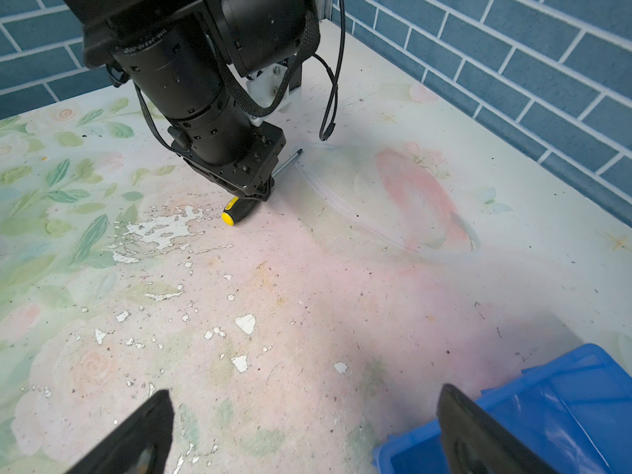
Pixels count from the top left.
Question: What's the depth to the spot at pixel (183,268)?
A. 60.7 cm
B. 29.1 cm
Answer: B.

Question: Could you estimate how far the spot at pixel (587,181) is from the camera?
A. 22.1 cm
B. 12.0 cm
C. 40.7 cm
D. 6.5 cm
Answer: C.

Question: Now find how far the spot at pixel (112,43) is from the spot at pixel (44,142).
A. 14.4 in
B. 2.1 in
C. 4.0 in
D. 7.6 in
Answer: A.

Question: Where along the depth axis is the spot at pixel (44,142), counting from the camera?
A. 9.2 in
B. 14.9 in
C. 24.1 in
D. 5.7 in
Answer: B.

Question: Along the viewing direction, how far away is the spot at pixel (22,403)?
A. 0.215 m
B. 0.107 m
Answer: A.

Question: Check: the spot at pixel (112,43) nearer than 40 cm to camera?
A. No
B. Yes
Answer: B.

